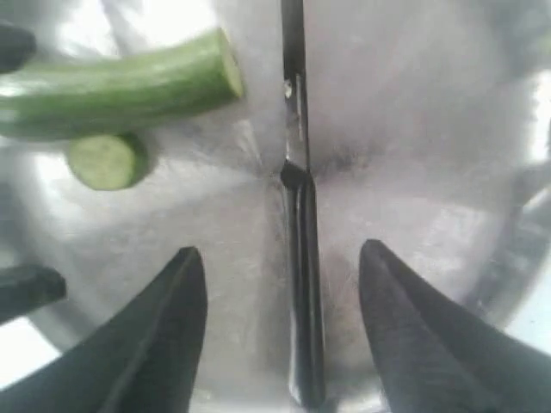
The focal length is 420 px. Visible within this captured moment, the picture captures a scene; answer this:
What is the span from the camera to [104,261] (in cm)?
20.6

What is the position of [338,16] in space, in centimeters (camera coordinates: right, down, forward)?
(2.7, -7.3, 18.1)

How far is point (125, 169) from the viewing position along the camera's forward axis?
0.194 m

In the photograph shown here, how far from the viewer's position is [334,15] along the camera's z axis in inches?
7.12

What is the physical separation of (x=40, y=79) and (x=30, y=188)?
0.057m

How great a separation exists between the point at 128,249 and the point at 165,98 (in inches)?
2.99

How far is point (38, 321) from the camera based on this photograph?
0.218 metres

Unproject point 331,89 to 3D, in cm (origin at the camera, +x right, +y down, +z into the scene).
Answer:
(2.5, -4.3, 18.6)

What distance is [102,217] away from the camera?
0.202m

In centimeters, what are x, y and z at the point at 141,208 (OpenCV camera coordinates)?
(-6.3, 0.9, 20.0)

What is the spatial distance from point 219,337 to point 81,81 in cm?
13.4

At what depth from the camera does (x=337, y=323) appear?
207 millimetres

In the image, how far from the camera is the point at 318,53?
0.184m

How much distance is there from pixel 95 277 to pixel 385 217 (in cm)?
14.2

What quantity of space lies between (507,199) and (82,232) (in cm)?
19.8

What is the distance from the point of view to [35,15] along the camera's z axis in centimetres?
18.6

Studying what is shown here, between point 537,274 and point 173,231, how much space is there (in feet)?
0.568

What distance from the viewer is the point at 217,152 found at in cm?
19.4
